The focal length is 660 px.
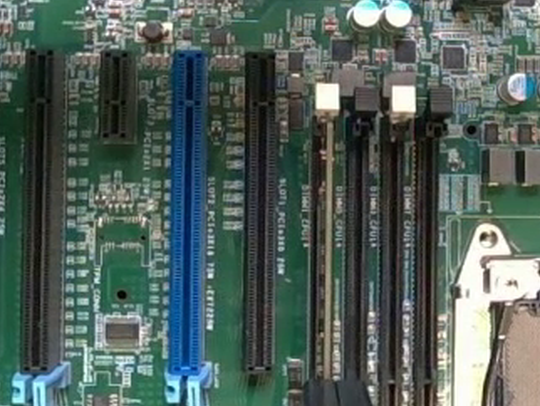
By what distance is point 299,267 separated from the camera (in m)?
0.20

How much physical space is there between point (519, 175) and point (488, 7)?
52mm

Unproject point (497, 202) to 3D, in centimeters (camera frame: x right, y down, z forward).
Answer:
(6.9, 0.0, 19.8)

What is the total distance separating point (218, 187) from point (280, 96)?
33mm

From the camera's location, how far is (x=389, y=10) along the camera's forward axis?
186 millimetres

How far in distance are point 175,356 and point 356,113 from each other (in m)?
0.08

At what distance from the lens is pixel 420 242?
19.5cm

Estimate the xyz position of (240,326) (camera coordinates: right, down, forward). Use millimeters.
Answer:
(-8, 36, 197)

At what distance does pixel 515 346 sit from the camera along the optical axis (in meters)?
0.20

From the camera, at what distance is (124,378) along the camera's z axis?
0.649ft

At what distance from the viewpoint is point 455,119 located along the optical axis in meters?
0.20

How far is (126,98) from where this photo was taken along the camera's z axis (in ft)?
0.61

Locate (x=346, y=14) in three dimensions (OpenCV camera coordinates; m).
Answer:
(0.023, -0.057, 0.195)

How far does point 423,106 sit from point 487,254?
0.05 metres

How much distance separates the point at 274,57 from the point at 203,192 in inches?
1.72

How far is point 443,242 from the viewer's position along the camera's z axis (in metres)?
0.20

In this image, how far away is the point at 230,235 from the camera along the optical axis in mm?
196

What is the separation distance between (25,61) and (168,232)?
0.06m
